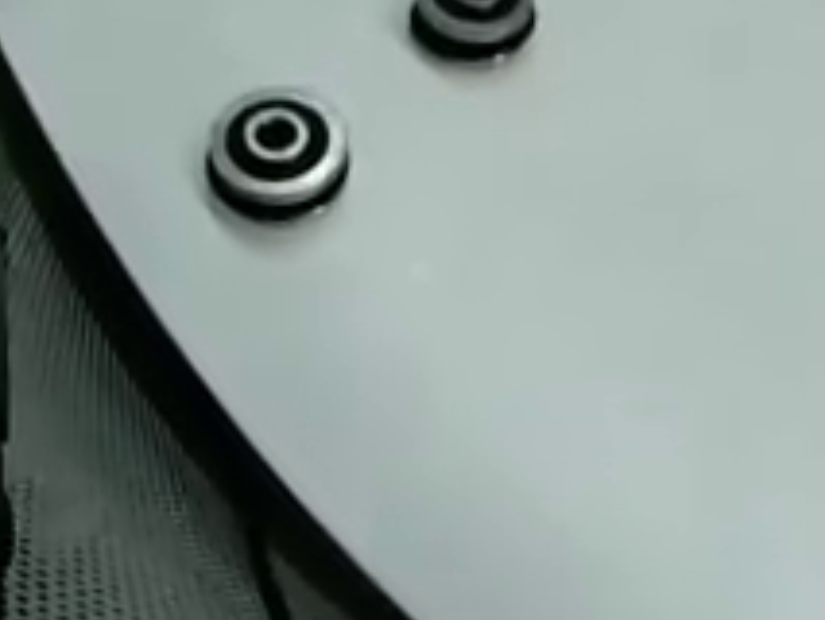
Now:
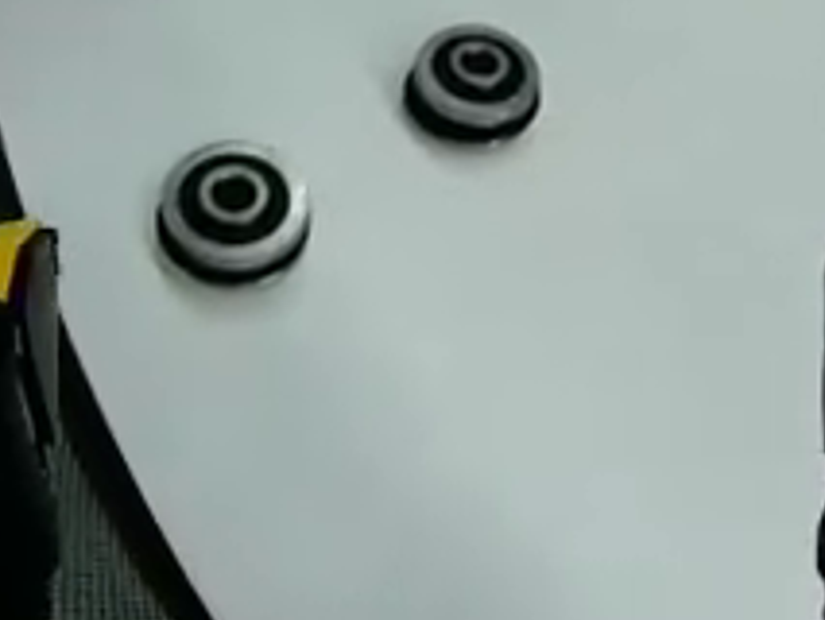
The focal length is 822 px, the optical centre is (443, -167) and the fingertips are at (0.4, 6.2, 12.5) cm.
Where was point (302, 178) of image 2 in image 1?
[336, 114]
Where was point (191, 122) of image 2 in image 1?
[222, 73]
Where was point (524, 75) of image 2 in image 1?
out of view
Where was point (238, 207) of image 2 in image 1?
[281, 146]
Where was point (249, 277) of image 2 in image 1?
[299, 210]
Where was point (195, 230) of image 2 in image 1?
[244, 171]
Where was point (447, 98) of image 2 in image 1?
[451, 22]
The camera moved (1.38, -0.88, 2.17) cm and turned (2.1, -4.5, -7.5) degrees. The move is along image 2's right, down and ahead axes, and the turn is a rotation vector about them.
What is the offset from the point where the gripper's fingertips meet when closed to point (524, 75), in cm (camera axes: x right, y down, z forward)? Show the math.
Match in image 1: out of view, so can't triangulate
Depth ≈ 26.3 cm
Right of the camera ≈ 2.7 cm
Down from the camera ≈ 8.0 cm
From the fingertips = (right, down, depth) − fingertips = (2.7, 8.0, 26.3) − (0.4, 6.2, 12.5) = (2.3, 1.8, 13.8) cm
Is that point where the fingertips would close? no
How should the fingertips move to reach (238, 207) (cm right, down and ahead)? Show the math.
Match in image 1: (281, 146)
Lens distortion: too large to triangulate
Depth ≈ 20.4 cm
Right of the camera ≈ -5.6 cm
Down from the camera ≈ 10.3 cm
From the fingertips = (right, down, depth) − fingertips = (-5.6, 10.3, 20.4) − (0.4, 6.2, 12.5) = (-6.0, 4.1, 7.9) cm
Is that point where the fingertips would close? no
